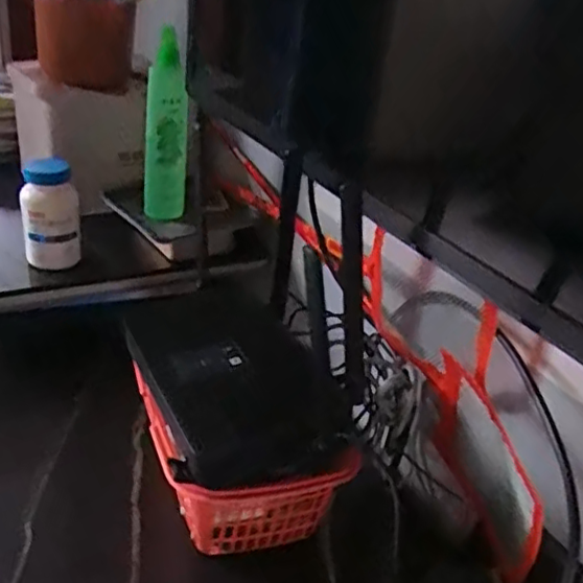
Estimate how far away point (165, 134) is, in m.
0.69
